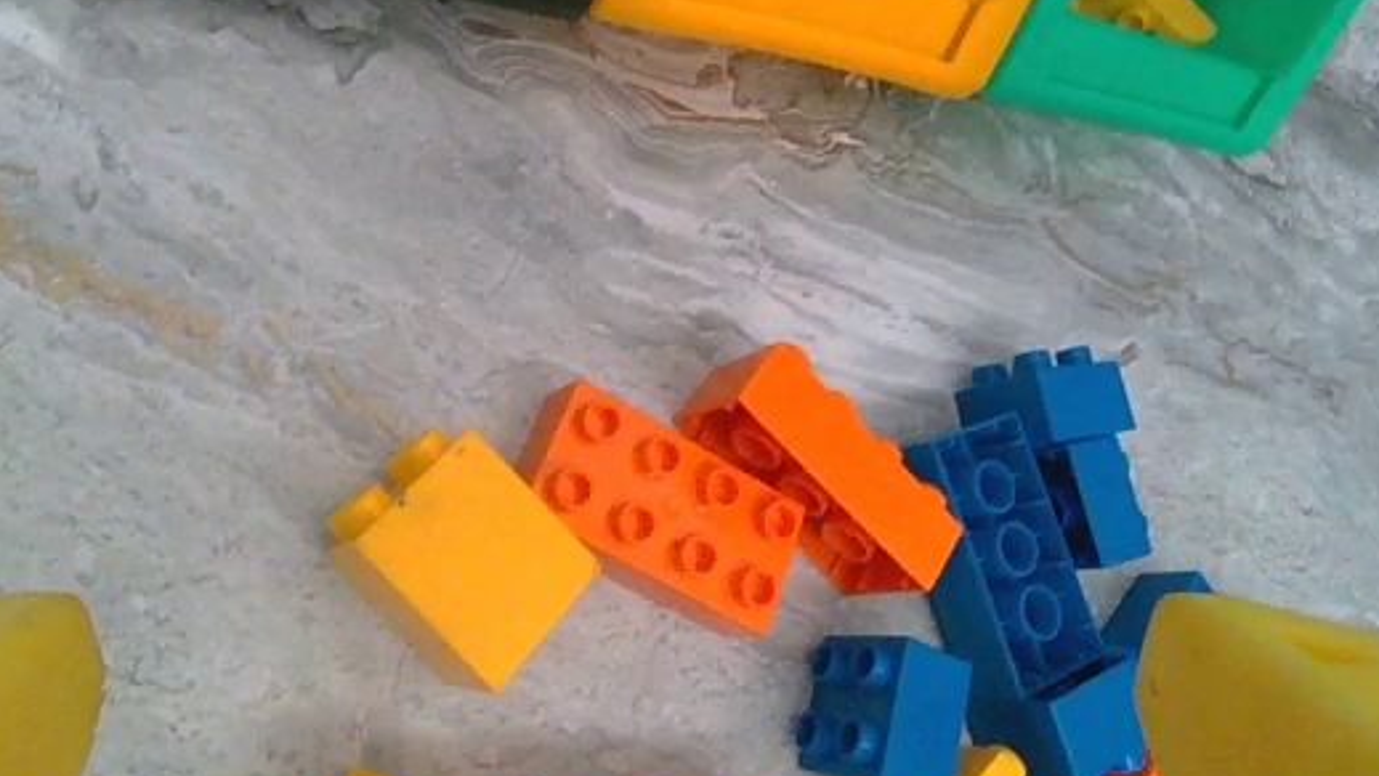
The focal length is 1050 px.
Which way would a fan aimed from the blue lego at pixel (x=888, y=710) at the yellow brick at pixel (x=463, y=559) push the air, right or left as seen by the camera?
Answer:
left
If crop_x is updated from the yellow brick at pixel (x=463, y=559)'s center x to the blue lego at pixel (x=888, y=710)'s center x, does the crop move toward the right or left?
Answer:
right
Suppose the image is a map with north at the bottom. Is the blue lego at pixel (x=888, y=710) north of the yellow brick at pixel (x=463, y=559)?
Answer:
yes
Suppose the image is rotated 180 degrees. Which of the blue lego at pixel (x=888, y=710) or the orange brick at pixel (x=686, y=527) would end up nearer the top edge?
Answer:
the blue lego
